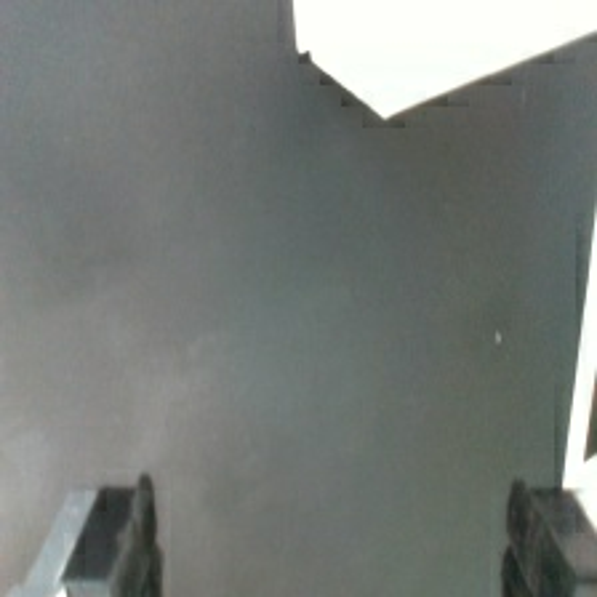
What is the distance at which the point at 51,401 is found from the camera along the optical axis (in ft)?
0.341

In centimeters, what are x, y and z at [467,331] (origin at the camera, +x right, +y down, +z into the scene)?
(5.7, 0.7, 14.6)

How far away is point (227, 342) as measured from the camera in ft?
0.382

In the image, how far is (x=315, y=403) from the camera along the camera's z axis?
0.432ft

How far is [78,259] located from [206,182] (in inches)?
1.22

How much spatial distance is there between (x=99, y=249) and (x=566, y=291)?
0.158 meters

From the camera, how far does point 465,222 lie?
0.441 ft

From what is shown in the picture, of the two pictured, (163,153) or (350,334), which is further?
(350,334)

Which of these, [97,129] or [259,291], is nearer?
[97,129]

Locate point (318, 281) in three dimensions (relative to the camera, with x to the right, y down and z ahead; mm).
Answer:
(5, -2, 122)

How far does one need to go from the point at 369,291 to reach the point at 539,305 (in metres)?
0.072

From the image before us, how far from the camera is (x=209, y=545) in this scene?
0.429 ft

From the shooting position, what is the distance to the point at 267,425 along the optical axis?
0.127 m

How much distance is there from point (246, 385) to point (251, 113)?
44 millimetres

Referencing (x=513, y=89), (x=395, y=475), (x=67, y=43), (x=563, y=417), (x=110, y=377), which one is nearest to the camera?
(x=67, y=43)

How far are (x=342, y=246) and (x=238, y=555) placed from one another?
0.214 ft

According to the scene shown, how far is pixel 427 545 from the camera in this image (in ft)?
0.546

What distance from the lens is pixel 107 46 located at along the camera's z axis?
90mm

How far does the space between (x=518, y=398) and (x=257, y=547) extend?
0.343ft

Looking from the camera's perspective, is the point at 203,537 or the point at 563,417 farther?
the point at 563,417

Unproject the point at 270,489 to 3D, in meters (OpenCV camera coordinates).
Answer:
(-0.010, 0.035, 0.134)

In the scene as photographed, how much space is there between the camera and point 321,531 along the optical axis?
0.478ft

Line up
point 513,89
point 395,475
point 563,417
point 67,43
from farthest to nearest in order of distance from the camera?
point 563,417 → point 395,475 → point 513,89 → point 67,43
